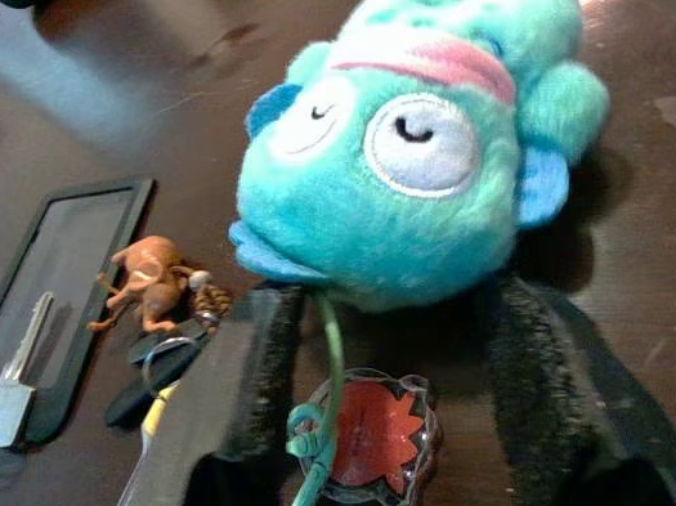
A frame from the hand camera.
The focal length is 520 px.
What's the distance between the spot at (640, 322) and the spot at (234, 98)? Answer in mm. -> 164 mm
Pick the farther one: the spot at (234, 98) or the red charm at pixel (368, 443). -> the spot at (234, 98)
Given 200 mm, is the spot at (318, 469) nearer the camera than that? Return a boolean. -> true
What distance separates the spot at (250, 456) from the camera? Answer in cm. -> 7.0 cm
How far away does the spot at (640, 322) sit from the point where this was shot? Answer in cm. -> 10.5 cm
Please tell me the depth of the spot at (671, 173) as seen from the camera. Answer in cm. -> 11.6 cm
